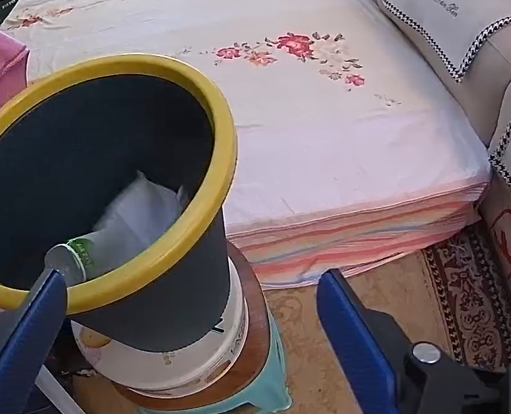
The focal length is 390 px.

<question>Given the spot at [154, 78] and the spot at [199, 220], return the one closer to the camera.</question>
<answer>The spot at [199, 220]</answer>
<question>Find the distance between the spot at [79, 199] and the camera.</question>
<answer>15.0 inches</answer>
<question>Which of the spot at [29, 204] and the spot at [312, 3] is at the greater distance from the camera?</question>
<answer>The spot at [312, 3]</answer>
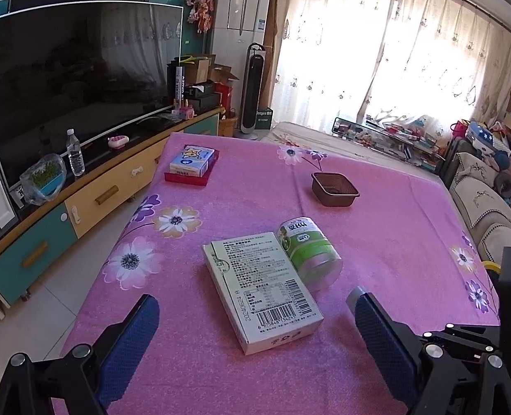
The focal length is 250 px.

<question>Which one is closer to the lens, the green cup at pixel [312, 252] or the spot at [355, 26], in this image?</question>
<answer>The green cup at pixel [312, 252]</answer>
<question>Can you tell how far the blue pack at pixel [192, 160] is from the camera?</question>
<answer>15.5 inches</answer>
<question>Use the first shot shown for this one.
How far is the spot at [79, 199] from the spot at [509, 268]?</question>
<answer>35.1 inches</answer>
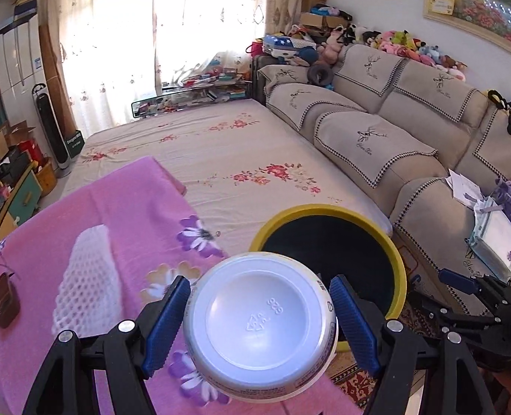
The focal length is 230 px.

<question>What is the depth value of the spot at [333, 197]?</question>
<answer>43.9 inches</answer>
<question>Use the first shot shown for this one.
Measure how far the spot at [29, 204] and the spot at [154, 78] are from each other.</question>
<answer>6.8 inches</answer>
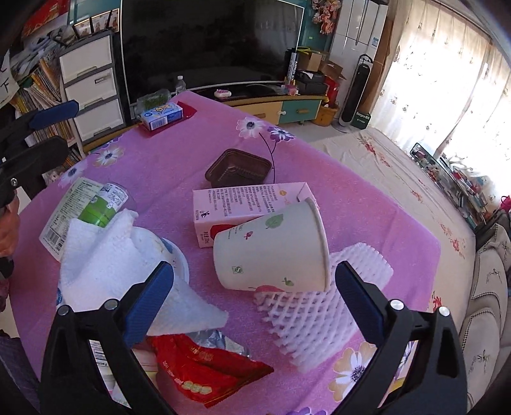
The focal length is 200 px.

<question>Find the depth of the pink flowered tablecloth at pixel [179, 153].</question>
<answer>11.4 inches</answer>
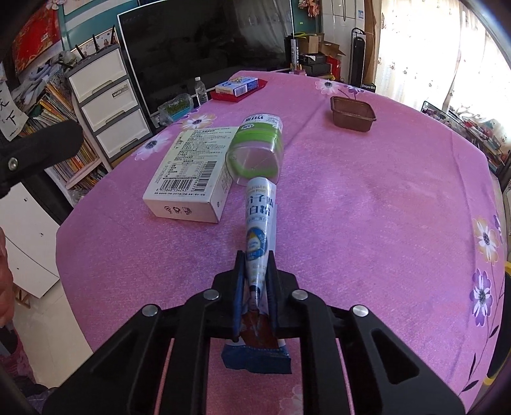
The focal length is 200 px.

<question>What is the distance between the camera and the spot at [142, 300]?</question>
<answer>5.3 inches</answer>
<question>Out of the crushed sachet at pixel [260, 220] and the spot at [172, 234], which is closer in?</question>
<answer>The crushed sachet at pixel [260, 220]</answer>
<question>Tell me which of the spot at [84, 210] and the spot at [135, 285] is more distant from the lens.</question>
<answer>The spot at [84, 210]</answer>
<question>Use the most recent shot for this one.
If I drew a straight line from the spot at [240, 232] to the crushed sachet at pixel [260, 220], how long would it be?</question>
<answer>2.2 inches</answer>
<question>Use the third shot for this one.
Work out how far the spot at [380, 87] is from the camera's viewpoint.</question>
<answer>55.4 inches</answer>
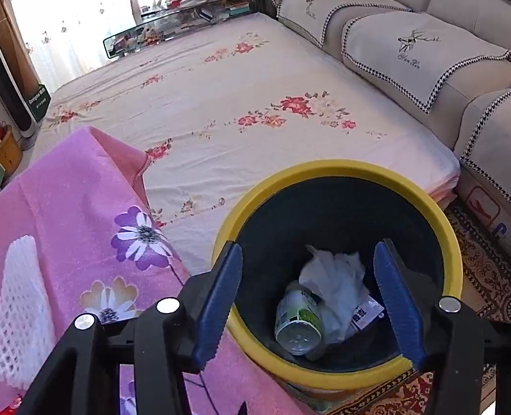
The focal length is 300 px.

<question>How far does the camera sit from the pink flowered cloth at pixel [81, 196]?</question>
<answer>10.9 inches</answer>
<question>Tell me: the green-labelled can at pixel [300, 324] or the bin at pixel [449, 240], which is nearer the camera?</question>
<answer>The bin</answer>
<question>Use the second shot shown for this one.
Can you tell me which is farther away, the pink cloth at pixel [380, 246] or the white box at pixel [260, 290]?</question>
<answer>The pink cloth</answer>
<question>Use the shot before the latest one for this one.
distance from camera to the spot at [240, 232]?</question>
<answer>6.5 inches</answer>
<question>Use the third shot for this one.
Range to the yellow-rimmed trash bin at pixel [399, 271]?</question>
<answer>11.0 inches</answer>
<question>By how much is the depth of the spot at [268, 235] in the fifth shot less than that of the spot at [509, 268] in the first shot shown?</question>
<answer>25.2 inches</answer>
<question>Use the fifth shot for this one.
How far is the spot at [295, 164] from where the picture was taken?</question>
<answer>8.2 inches</answer>
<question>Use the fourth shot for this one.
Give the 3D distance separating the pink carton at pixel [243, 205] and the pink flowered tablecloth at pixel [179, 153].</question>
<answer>7.0 inches</answer>
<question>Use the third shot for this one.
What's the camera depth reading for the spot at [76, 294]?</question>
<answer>6.8 inches</answer>
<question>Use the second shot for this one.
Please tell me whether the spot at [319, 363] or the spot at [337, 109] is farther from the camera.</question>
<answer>The spot at [337, 109]</answer>
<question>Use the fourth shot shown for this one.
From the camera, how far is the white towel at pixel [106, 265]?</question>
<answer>4.3 inches</answer>
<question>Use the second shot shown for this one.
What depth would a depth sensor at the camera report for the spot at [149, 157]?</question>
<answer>55.2 inches</answer>
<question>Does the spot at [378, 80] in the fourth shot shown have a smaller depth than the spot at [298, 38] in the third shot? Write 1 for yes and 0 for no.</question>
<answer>1</answer>
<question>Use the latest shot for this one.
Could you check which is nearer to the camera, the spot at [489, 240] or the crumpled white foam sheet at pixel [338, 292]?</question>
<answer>The crumpled white foam sheet at pixel [338, 292]</answer>
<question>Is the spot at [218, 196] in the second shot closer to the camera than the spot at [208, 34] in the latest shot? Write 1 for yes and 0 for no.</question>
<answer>1</answer>
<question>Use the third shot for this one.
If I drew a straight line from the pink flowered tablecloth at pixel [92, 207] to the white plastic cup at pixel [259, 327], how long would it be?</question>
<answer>12.5 inches</answer>
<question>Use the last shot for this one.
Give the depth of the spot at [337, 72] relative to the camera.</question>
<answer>50.5 inches</answer>
